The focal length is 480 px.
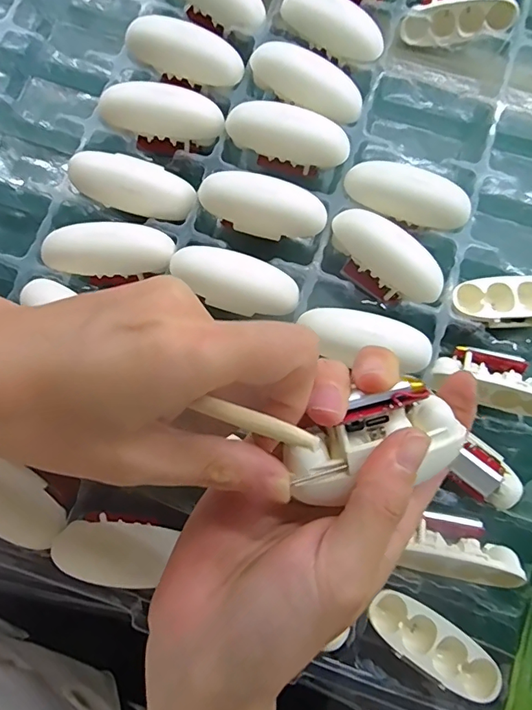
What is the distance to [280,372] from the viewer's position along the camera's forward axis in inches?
5.38

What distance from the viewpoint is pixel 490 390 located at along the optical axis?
0.800 feet

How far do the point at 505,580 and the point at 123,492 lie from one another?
0.191 meters

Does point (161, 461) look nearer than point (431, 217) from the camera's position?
Yes

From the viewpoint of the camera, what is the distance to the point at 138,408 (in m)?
0.132

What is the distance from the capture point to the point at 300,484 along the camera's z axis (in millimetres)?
155

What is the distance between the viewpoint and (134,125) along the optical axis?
0.867 feet

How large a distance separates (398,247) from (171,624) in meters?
0.198

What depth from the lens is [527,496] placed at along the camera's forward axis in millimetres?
243

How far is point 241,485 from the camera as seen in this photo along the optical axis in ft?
0.486

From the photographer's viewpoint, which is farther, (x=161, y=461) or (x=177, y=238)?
(x=177, y=238)

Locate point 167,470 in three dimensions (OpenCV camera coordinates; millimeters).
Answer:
(-30, 35, 143)

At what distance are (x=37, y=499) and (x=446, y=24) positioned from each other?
0.366 m

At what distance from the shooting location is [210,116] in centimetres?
26.4

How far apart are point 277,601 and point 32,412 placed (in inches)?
3.47

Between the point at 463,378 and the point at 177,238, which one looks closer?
the point at 463,378

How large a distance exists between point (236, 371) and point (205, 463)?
0.107 feet

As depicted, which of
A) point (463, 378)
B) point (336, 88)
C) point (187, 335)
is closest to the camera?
point (187, 335)

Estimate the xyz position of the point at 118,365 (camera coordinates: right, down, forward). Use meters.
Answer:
(-0.039, 0.003, 0.127)

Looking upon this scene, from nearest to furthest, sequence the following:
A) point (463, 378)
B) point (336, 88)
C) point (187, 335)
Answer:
point (187, 335)
point (463, 378)
point (336, 88)

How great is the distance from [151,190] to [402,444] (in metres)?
0.182

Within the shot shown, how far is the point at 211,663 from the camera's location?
0.483 ft

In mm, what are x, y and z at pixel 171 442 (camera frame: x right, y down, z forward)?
(-29, 27, 145)
